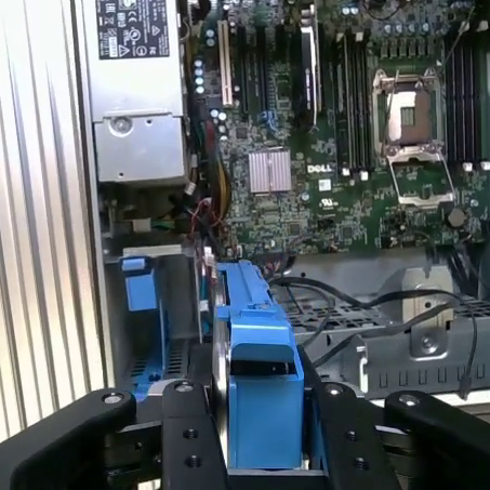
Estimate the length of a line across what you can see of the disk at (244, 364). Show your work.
Actual size ≈ 2.8 cm
Opposite edges: (212, 364), (302, 364)
Size in the image = 302 − 212 = 90 px
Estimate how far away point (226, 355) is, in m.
0.126
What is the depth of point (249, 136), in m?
0.459
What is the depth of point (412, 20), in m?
0.454
